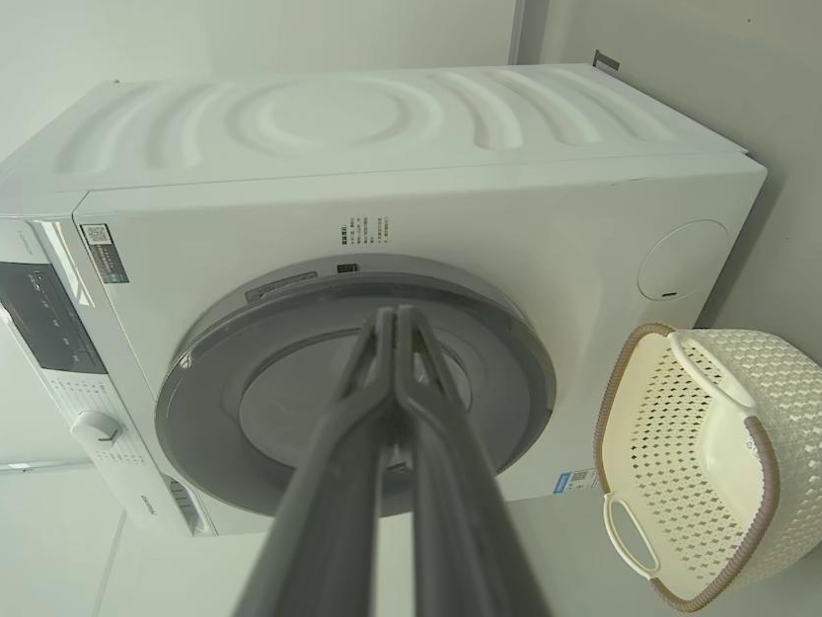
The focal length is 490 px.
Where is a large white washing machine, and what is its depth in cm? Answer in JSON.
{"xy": [192, 235], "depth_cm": 39.7}
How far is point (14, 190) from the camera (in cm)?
41.2
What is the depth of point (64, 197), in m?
0.400
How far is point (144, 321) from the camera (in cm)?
44.9
